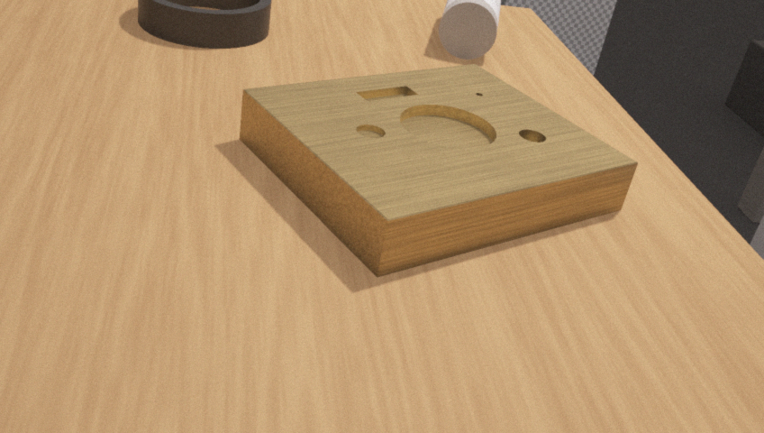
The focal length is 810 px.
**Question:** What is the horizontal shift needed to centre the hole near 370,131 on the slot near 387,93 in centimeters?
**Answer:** about 5.2 cm

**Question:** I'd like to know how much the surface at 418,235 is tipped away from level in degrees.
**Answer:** about 90 degrees

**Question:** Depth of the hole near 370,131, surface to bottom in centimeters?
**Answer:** about 0.3 cm

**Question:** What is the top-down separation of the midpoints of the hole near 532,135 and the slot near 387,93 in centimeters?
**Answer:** about 8.3 cm

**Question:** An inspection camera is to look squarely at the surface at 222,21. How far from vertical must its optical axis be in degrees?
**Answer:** about 90 degrees

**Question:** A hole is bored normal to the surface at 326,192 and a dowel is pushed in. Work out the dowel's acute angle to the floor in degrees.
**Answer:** about 0 degrees

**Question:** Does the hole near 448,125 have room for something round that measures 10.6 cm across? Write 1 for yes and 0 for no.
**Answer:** 0

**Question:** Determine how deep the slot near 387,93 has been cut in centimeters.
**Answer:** about 0.5 cm

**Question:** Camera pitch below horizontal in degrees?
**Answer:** about 31 degrees

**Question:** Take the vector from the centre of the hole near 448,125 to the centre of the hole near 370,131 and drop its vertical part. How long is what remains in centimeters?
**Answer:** about 4.5 cm

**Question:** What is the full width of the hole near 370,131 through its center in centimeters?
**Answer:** about 1.5 cm

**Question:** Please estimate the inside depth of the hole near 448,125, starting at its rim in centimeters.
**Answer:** about 0.6 cm

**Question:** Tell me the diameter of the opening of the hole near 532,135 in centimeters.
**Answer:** about 1.5 cm

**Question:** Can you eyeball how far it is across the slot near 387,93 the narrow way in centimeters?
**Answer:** about 1.2 cm

